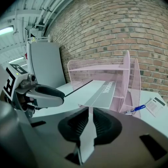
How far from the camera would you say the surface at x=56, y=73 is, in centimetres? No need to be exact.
approx. 83 centimetres

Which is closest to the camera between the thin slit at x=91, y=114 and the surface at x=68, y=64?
the surface at x=68, y=64

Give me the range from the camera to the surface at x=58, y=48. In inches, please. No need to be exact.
approx. 30 inches

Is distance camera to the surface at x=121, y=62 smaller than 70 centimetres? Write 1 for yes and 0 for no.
1

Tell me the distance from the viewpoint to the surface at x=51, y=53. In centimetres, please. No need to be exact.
approx. 69 centimetres

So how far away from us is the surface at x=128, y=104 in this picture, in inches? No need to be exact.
approx. 9 inches

